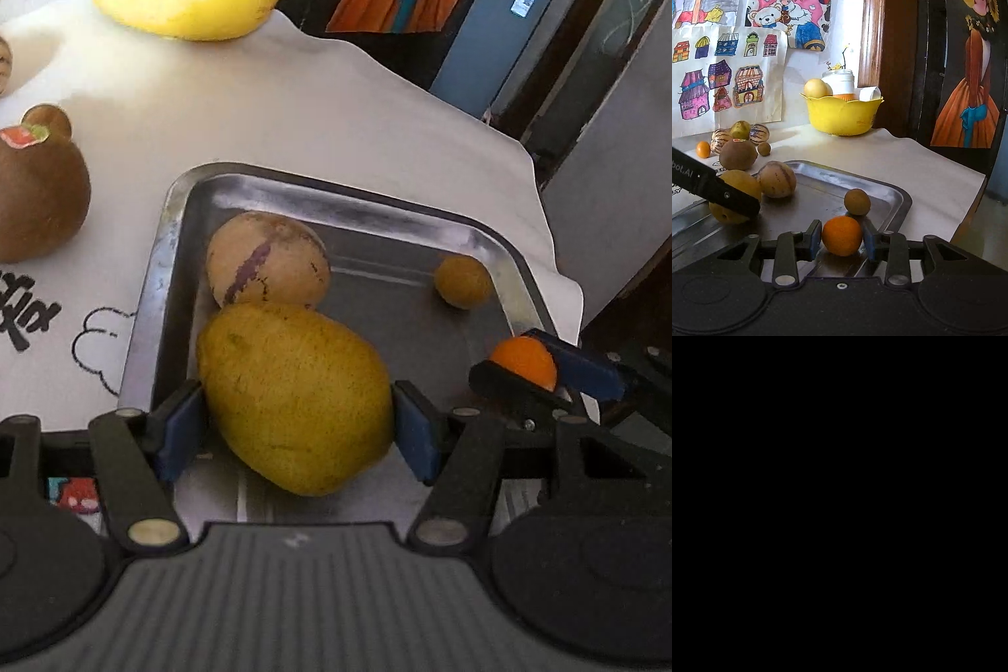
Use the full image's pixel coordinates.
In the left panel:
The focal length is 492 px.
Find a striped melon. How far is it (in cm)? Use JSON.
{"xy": [267, 260], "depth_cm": 17.9}
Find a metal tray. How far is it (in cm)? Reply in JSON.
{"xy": [162, 290], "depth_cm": 18.4}
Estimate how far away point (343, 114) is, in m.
0.37
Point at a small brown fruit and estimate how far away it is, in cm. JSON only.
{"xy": [463, 281], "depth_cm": 23.4}
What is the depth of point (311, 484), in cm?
12.7
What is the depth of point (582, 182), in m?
1.31
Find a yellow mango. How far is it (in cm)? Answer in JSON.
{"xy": [293, 395], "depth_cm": 12.5}
